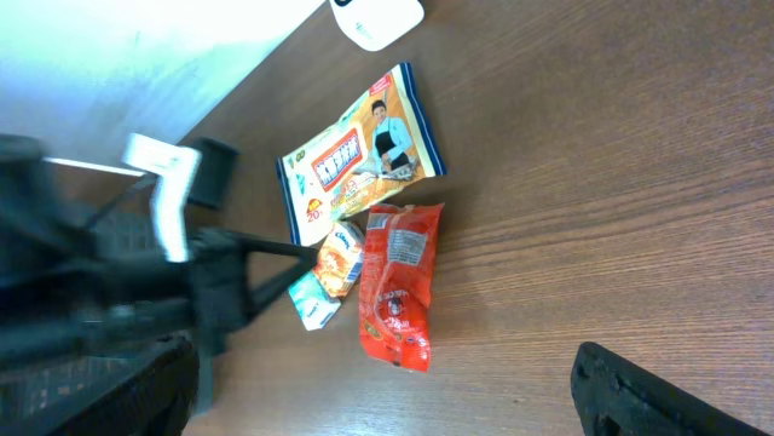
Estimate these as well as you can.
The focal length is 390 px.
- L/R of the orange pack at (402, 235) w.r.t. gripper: right
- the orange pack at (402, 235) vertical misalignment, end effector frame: 9.8 cm down
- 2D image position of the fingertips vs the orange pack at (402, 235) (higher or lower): lower
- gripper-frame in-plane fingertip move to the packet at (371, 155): 1.5 cm to the left, then 4.3 cm down
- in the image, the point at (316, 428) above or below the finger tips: below
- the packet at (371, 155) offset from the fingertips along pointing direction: 33.8 cm
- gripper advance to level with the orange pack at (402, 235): 25.9 cm
